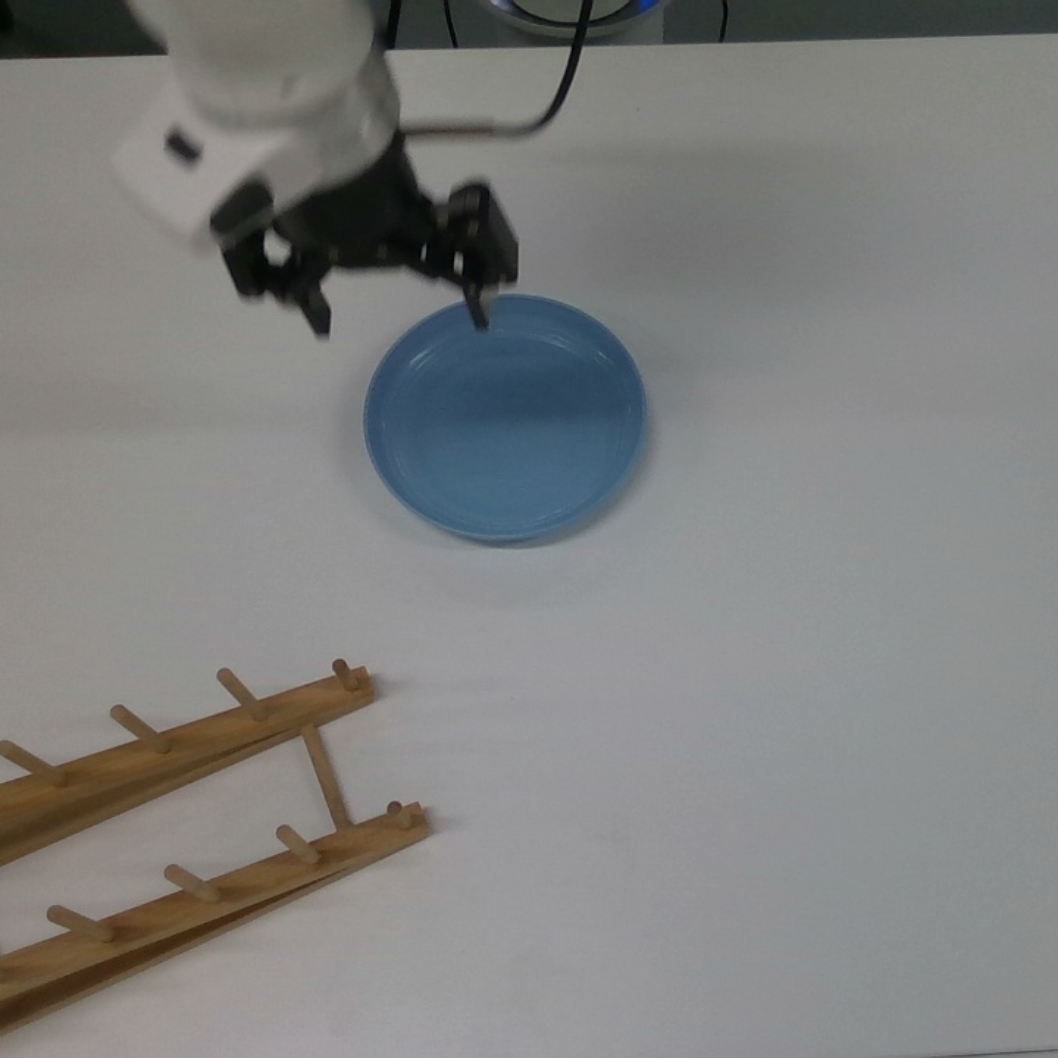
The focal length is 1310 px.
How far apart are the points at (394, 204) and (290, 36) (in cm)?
12.6
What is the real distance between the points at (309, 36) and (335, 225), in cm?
11.4
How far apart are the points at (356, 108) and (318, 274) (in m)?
0.146
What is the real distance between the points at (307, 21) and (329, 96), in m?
0.037
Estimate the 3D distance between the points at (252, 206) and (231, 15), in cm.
9.4
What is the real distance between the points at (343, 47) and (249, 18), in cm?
5.0
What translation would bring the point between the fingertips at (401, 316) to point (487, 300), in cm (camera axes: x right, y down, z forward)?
5.3, -0.5, -2.5
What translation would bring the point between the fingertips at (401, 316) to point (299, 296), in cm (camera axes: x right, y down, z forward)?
-4.8, -0.5, -4.2
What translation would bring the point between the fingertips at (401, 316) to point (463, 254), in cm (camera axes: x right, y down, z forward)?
4.3, -2.7, -4.1
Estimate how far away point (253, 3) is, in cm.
49.6
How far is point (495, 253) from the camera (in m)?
0.691
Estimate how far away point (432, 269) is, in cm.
69.4
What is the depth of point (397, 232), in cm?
67.3
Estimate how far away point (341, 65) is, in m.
0.547
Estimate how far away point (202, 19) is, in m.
0.499
